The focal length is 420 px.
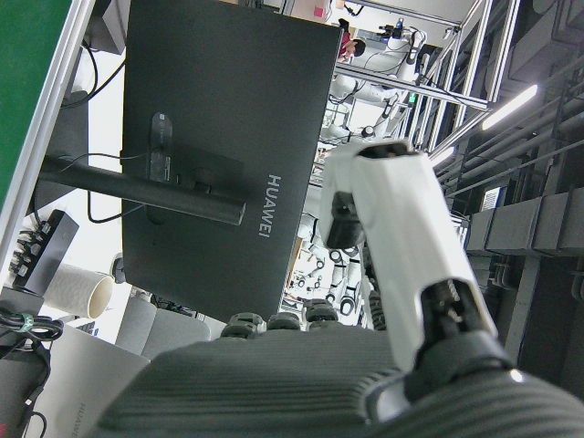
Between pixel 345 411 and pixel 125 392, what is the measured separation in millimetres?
45

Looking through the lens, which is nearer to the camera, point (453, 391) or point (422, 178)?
point (453, 391)

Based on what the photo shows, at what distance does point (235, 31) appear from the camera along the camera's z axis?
1.889 ft

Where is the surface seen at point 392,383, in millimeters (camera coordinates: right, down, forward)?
(20, 32, 83)

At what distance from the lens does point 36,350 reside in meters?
0.703

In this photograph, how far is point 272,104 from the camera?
0.599 meters

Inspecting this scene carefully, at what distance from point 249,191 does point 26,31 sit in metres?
0.452

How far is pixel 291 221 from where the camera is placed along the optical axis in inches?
26.23

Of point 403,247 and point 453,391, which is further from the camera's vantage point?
point 403,247

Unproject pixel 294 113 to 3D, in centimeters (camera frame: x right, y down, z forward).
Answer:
(0.1, -15.3, 59.8)

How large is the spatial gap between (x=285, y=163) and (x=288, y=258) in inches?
6.37

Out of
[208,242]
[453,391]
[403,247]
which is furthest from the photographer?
[208,242]

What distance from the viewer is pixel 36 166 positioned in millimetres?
249

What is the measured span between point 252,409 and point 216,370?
0.015 metres

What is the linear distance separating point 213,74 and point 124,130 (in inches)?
7.38

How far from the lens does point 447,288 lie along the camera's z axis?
8.6 centimetres

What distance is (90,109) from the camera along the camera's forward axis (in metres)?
0.745

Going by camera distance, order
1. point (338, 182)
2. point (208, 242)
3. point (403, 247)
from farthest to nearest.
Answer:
point (208, 242)
point (338, 182)
point (403, 247)

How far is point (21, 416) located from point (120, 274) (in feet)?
1.273

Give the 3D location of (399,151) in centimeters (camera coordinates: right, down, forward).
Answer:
(2.8, -1.8, 11.1)

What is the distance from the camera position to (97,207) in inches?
34.45

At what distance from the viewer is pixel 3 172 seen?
8.90 inches
